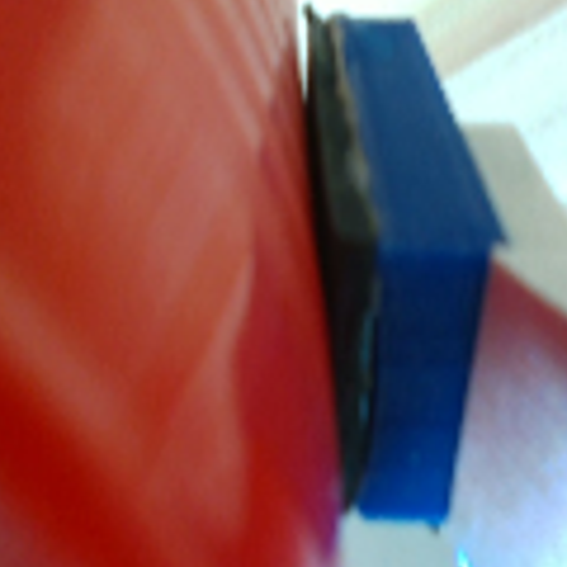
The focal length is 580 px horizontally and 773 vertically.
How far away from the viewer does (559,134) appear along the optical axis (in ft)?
0.77

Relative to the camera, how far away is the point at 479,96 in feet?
0.74

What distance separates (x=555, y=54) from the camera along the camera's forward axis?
21.8 cm

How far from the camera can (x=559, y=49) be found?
21.7cm

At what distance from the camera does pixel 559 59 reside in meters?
0.22

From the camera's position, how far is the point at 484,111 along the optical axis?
229mm

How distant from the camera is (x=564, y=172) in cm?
24.3

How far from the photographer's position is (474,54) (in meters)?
0.22

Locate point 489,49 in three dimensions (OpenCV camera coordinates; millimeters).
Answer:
(76, -65, 217)

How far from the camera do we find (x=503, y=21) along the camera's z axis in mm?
212
